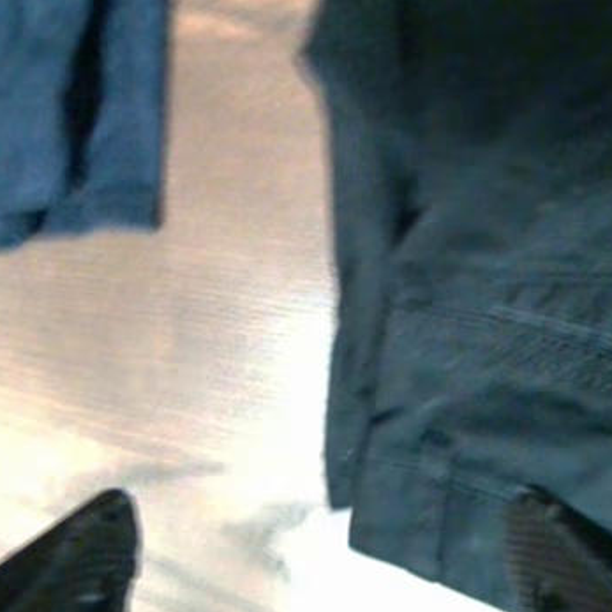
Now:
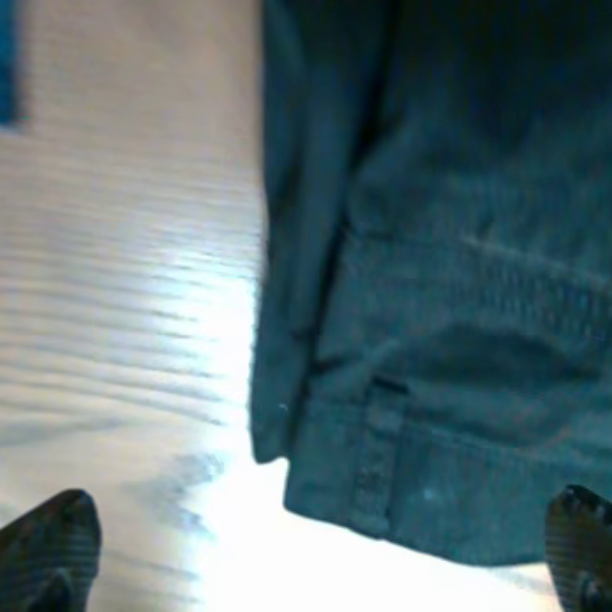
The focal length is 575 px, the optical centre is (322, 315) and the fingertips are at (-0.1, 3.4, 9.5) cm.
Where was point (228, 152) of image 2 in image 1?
[307, 242]
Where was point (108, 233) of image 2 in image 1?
[218, 311]
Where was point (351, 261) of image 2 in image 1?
[399, 327]
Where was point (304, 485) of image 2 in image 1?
[365, 525]
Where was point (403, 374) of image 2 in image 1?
[450, 428]
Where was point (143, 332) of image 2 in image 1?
[241, 390]
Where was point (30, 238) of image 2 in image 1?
[161, 316]
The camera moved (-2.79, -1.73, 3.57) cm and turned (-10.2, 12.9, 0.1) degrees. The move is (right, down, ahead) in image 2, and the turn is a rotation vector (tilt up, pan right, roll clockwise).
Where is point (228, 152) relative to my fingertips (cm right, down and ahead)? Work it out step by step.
Match in image 1: (307, 242)
Lens distortion: small
Without the rotation = (307, 242) rotated by (10.2, -12.9, -0.1) degrees = (170, 130)
Parallax in x = 170 - 228 = -58 px
Pixels from centre = 170 - 322 = -152 px
Depth = (focal length · move right - pixels from centre · move ahead) / parallax = (575 · (-2.79) - (-152) · 3.57) / (-58) = (-1604.25 - (-542.64)) / (-58) = -1061.61 / (-58) = 18.3 cm
Right of the camera = (x - centre x) · depth / focal length = (228 - 322) · 18.3 / 575 = -3.0 cm
Down from the camera = (y - centre y) · depth / focal length = (152 - 315) · 18.3 / 575 = -5.2 cm
Offset = (right, down, depth) - fingertips = (-3.0, -5.2, 18.3) - (-0.1, 3.4, 9.5) = (-2.9, -8.6, 8.8) cm
Between the fingers? no
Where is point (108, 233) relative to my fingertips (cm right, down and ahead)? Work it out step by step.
Match in image 1: (218, 311)
Lens distortion: small
Without the rotation = (218, 311) rotated by (10.2, -12.9, -0.1) degrees = (72, 203)
Parallax in x = 72 - 108 = -36 px
Pixels from centre = 72 - 322 = -250 px
Depth = (focal length · move right - pixels from centre · move ahead) / parallax = (575 · (-2.79) - (-250) · 3.57) / (-36) = (-1604.25 - (-892.5)) / (-36) = -711.75 / (-36) = 19.8 cm
Right of the camera = (x - centre x) · depth / focal length = (108 - 322) · 19.8 / 575 = -7.4 cm
Down from the camera = (y - centre y) · depth / focal length = (233 - 315) · 19.8 / 575 = -2.8 cm
Offset = (right, down, depth) - fingertips = (-7.4, -2.8, 19.8) - (-0.1, 3.4, 9.5) = (-7.3, -6.2, 10.3) cm
Between the fingers? no
